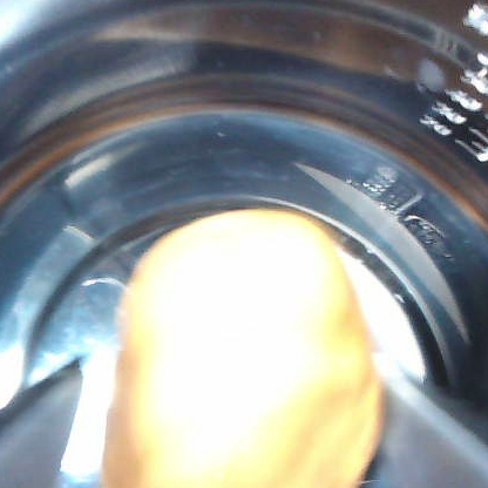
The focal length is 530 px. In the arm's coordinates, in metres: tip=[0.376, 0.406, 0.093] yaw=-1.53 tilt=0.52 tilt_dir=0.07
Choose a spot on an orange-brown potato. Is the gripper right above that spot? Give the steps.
Orange-brown potato: pixel (244, 372)
Where the gripper would land: (229, 366)
Offset right in the picture: about 0.003 m
Offset up in the picture: about 0.001 m
Picture right, in the arm's axes = (cos(yaw), sin(yaw)) = (cos(-1.53), sin(-1.53)) = (0.041, -0.999)
Picture up, in the arm's axes = (-sin(yaw), cos(yaw)) = (0.999, 0.041)
Move = offset right * picture right + offset up * picture up = 0.003 * (0.041, -0.999) + 0.001 * (0.999, 0.041) = (0.001, -0.003) m
New position = tip + move = (0.376, 0.406) + (0.001, -0.003) = (0.377, 0.403) m
Distance to move = sqrt(0.001^2 + (-0.003)^2) = 0.003 m
Lined up (within 0.02 m)? 0.003 < 0.02, so yes
